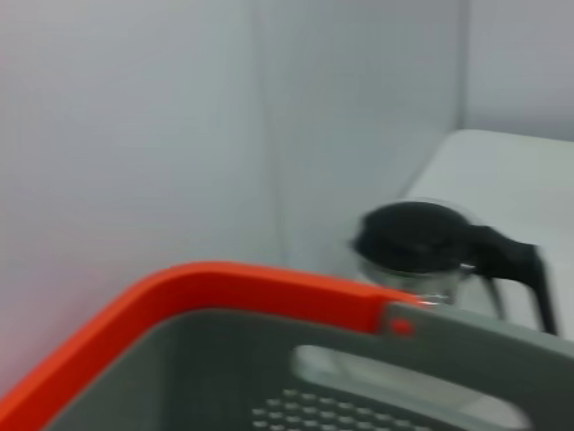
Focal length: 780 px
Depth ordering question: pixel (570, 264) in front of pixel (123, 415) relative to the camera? No
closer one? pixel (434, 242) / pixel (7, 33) Pixel (7, 33)
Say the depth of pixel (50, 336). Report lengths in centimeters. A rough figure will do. 36 cm
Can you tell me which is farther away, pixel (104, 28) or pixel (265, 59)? Pixel (265, 59)
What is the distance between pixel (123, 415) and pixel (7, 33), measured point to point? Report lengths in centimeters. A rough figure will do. 18 cm
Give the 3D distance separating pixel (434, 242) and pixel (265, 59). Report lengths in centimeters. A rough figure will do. 16 cm
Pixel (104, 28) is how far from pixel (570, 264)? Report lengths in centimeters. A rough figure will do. 45 cm
